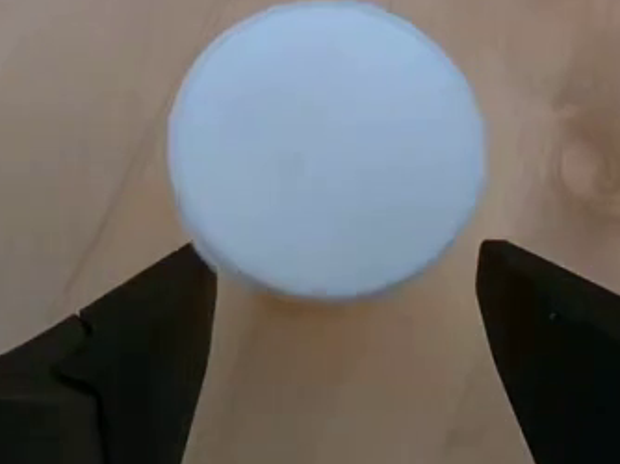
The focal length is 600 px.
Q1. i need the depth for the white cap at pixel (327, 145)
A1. Measured from the camera, the white cap at pixel (327, 145) is 3.3 in away.

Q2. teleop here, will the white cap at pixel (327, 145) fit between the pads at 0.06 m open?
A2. yes

